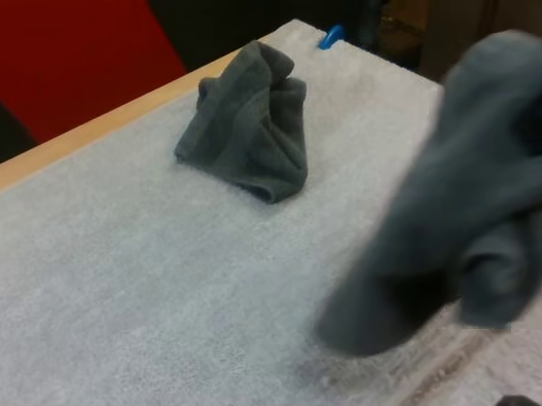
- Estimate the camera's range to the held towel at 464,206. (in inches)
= 9.8
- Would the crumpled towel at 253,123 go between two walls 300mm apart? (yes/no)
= yes
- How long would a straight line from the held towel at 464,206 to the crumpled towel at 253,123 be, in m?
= 0.337
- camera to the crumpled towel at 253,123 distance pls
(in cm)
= 56.0
